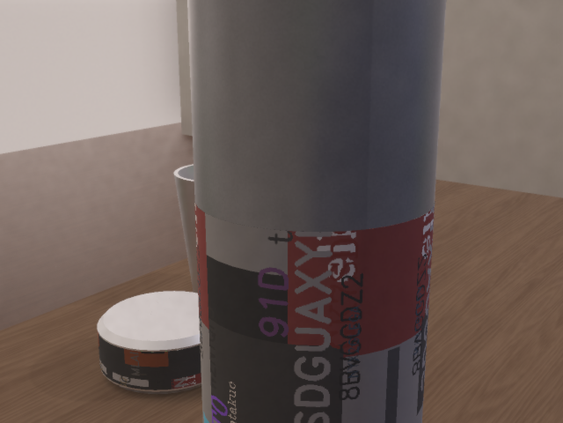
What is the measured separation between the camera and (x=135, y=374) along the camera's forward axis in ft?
1.376

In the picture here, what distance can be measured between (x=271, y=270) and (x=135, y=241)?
2.985 metres

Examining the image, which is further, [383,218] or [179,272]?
[179,272]

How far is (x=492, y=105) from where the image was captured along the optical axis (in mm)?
3892

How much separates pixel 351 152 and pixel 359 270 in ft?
0.127

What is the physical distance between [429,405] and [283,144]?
253mm

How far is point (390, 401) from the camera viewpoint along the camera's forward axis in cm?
24.6

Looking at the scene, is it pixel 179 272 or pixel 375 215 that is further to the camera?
pixel 179 272

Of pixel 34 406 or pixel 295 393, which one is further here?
pixel 34 406

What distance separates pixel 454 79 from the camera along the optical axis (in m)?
4.021

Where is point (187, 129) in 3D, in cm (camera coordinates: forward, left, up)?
(578.5, 76.6, 67.2)

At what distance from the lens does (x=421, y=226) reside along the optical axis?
23.9 cm

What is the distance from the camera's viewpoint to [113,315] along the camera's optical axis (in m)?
0.452

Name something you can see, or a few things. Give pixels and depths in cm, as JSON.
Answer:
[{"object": "can", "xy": [152, 343], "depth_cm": 41.5}]

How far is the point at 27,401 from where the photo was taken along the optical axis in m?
0.418

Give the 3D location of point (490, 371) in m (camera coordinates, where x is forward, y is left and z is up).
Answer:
(0.451, -0.133, -0.102)

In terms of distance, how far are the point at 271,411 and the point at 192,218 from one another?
309 millimetres

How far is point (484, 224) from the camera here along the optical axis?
761 mm
